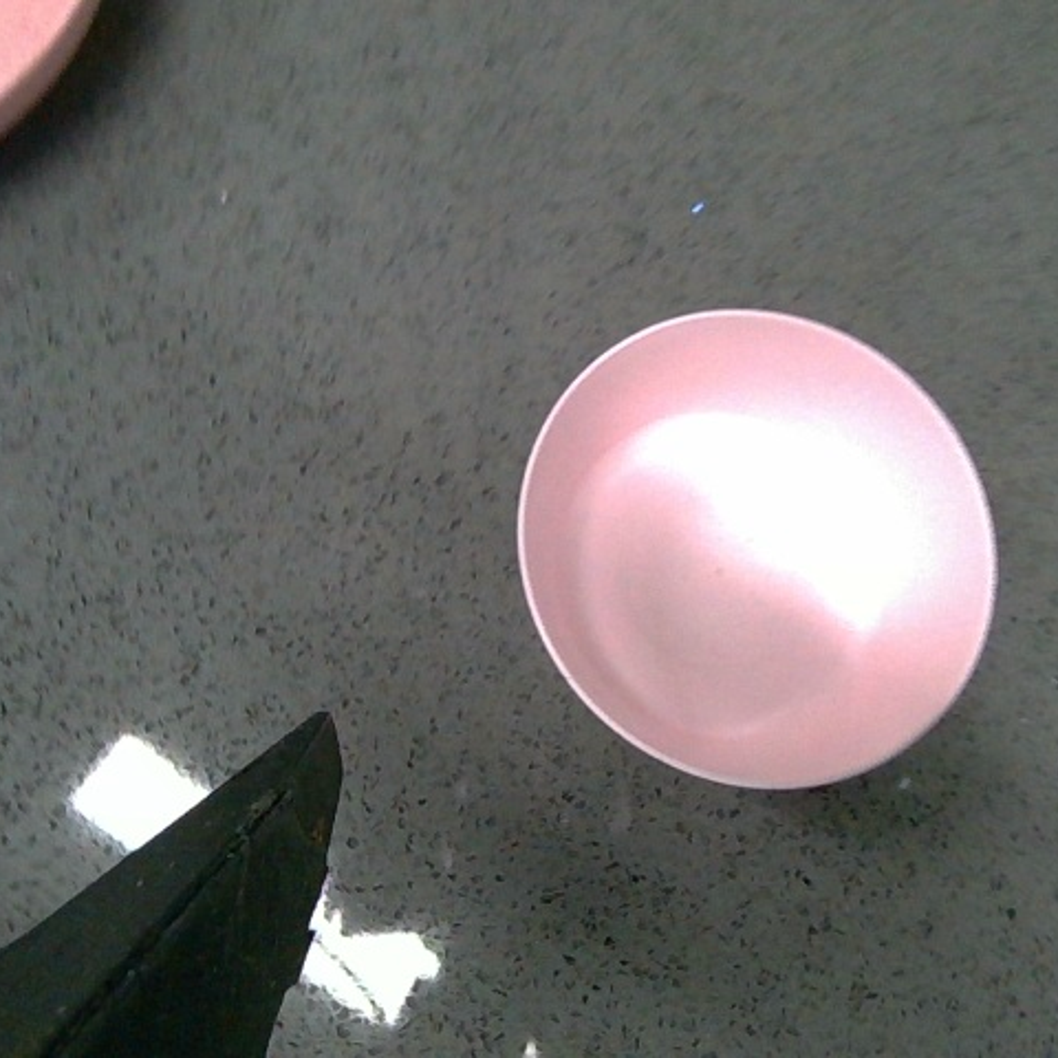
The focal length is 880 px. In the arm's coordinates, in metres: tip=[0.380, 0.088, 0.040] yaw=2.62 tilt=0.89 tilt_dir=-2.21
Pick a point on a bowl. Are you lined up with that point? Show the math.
Bowl: at (757, 538)
Going straight down, the gripper lands at: (561, 809)
Offset right in the picture ≈ 0.054 m
Offset up in the picture ≈ 0.077 m
Picture right, in the arm's axes = (cos(yaw), sin(yaw)) = (cos(2.62), sin(2.62)) = (-0.867, 0.498)
Picture up, in the arm's axes = (-sin(yaw), cos(yaw)) = (-0.498, -0.867)
Move = offset right · picture right + offset up · picture up = 0.054 · (-0.867, 0.498) + 0.077 · (-0.498, -0.867) = (-0.085, -0.040) m
Goal = tip + move = (0.380, 0.088) + (-0.085, -0.040) = (0.295, 0.048) m
Distance to move = √((-0.085)² + (-0.040)²) = 0.094 m
Lined up (within 0.02 m)? 0.094 ≥ 0.02, so no
